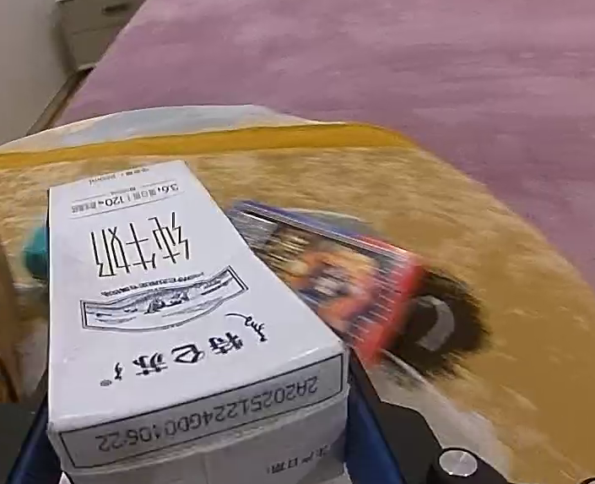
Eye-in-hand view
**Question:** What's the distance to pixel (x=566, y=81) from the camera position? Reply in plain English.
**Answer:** From the viewpoint of this photo, pixel (x=566, y=81) is 712 mm away.

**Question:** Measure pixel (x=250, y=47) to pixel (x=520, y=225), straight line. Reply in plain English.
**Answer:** distance from pixel (x=250, y=47) to pixel (x=520, y=225) is roughly 738 mm

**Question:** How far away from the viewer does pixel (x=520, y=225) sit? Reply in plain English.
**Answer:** The depth of pixel (x=520, y=225) is 230 mm.

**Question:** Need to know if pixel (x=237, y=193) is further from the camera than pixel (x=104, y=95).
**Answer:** No.

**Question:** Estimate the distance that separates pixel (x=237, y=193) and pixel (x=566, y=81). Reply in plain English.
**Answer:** Pixel (x=237, y=193) and pixel (x=566, y=81) are 681 mm apart.

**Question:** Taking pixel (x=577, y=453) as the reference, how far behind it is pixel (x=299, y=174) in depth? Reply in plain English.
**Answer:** The range offset of pixel (x=299, y=174) beyond pixel (x=577, y=453) is 113 mm.

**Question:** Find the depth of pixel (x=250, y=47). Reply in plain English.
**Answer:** The camera sees pixel (x=250, y=47) at a depth of 864 mm.

